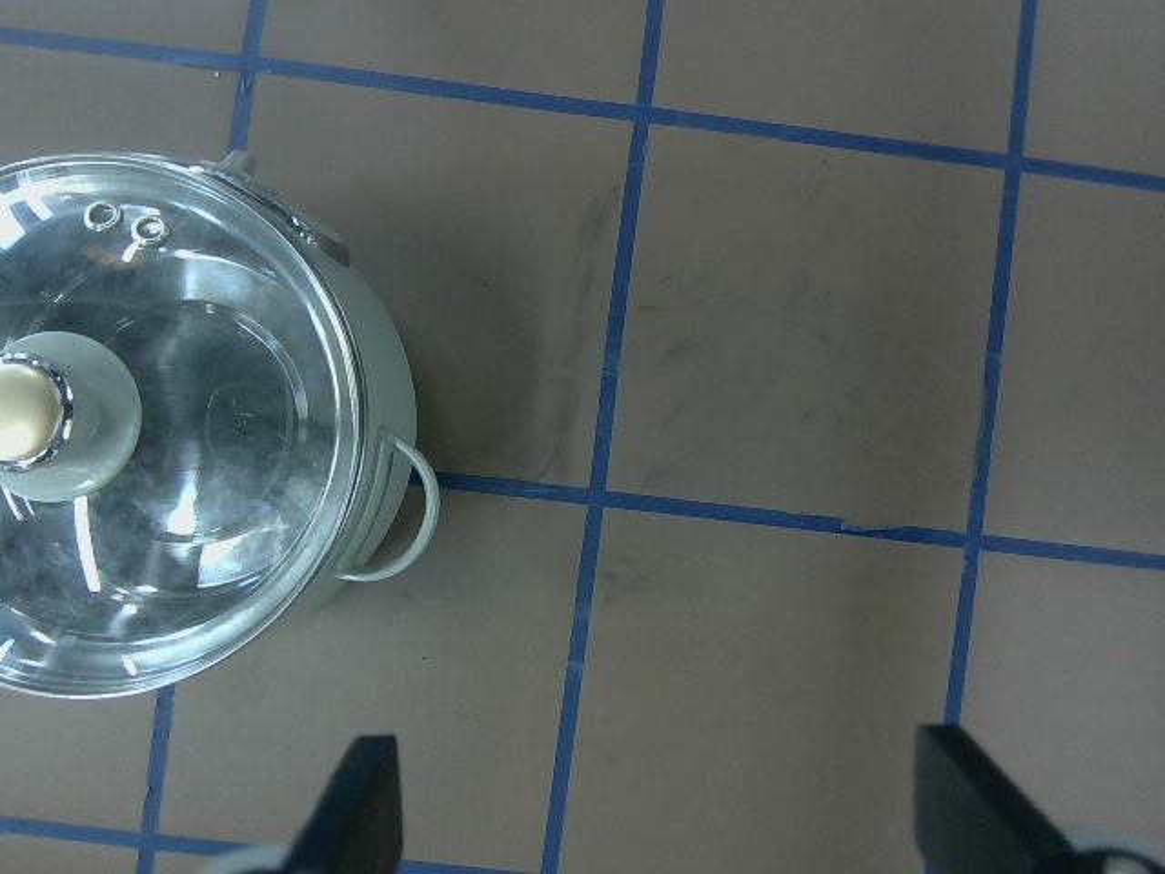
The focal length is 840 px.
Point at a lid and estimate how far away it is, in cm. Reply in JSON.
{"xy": [221, 456], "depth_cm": 45.0}
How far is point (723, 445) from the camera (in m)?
0.516
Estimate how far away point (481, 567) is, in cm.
51.1
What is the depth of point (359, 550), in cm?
40.7
